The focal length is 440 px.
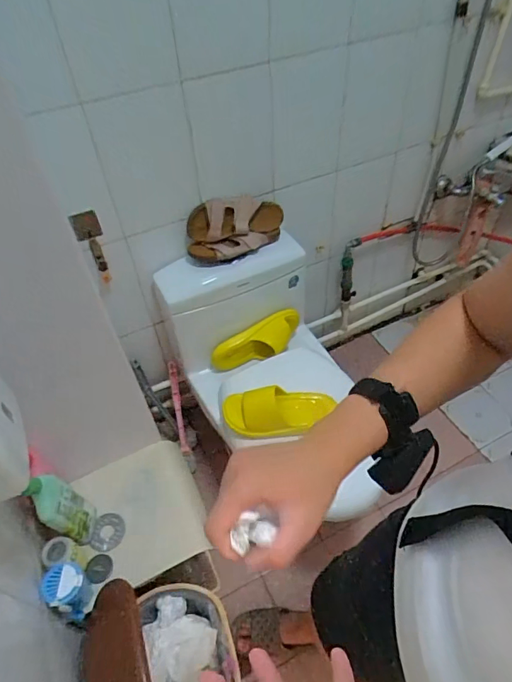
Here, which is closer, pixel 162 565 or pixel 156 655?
pixel 156 655

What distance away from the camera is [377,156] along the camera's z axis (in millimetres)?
1242

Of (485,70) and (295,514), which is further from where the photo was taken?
(485,70)

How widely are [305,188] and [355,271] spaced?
1.256ft

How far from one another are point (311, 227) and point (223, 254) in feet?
1.064

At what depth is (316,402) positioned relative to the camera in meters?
1.055

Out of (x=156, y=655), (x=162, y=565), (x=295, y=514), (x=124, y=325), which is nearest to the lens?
(x=295, y=514)

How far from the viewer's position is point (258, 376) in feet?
3.925

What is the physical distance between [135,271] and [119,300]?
3.32 inches

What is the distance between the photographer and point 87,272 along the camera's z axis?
1000 millimetres

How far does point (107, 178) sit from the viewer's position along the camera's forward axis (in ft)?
3.017

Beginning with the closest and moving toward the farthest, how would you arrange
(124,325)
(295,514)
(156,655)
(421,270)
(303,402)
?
(295,514)
(156,655)
(303,402)
(124,325)
(421,270)

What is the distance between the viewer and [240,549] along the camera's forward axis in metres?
0.336

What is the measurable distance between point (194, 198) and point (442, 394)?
82.7cm

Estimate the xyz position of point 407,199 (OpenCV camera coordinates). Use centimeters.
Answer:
(48.0, -45.0, 140.4)

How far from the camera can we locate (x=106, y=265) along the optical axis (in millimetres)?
1022

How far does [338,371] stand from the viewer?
123.9cm

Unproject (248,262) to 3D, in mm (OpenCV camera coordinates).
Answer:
(-18, -195, 1096)

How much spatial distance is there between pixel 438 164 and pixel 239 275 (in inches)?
30.08

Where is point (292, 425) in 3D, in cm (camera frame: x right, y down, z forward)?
(8.3, 19.5, 101.5)

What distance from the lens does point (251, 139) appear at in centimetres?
97.6

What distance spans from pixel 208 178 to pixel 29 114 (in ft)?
1.312

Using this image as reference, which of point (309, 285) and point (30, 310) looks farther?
point (309, 285)
